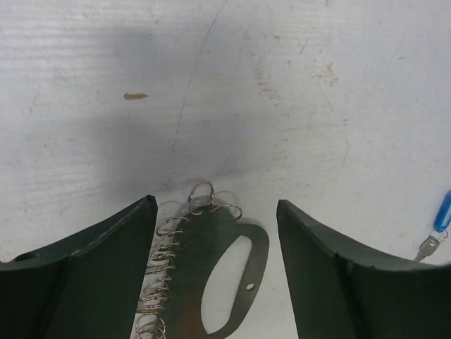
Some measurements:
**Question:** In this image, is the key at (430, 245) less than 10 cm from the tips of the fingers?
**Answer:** no

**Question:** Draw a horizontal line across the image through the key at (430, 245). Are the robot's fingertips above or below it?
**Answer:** above

